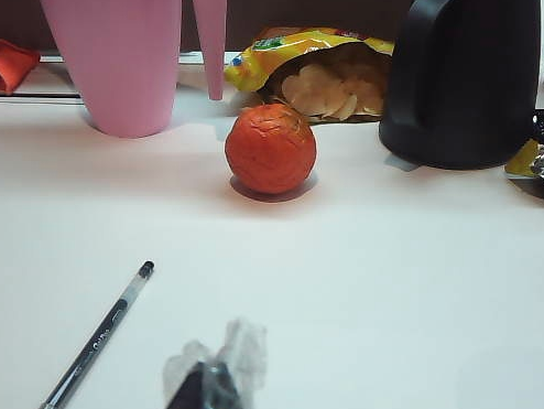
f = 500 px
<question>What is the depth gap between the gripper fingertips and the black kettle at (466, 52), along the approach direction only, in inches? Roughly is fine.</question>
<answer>Roughly 13 inches.</answer>
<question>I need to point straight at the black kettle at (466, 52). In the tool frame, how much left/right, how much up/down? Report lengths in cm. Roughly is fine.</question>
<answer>Go 17 centimetres right and 4 centimetres down.</answer>
